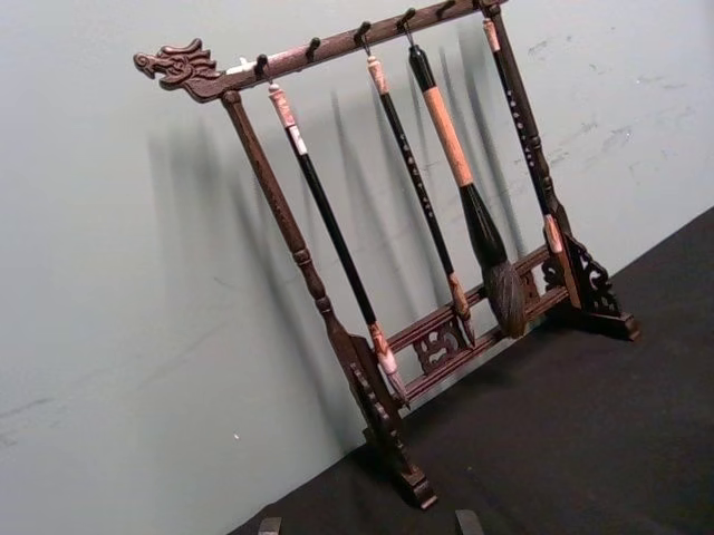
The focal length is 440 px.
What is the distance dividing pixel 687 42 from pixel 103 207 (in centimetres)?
81.9

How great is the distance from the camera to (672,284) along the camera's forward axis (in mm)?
525

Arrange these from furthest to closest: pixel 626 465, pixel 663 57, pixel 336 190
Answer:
pixel 663 57, pixel 336 190, pixel 626 465

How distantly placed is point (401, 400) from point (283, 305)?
0.540 feet

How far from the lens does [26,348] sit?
0.41 metres

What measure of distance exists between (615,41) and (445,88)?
0.28 m

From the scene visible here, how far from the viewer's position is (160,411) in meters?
0.45

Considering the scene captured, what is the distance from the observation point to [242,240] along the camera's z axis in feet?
1.53

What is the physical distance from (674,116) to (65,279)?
0.82m

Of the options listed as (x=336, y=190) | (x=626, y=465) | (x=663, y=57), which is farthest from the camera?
(x=663, y=57)

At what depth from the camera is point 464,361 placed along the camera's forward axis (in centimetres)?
43.1

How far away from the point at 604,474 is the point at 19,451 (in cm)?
52.8

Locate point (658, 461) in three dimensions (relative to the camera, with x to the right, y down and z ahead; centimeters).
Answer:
(24.5, 16.5, 35.6)

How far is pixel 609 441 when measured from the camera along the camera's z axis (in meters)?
0.39

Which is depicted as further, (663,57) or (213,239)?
(663,57)

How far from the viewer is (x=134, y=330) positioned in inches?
17.25

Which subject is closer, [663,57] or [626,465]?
[626,465]

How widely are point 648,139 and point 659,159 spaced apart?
3.6 cm

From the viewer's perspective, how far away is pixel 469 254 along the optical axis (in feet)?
1.77

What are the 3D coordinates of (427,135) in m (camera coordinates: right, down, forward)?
(0.082, -0.149, 0.521)

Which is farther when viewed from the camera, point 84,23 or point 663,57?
point 663,57

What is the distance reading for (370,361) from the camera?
38.8 cm

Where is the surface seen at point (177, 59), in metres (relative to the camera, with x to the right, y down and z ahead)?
(-0.139, -0.154, 0.334)
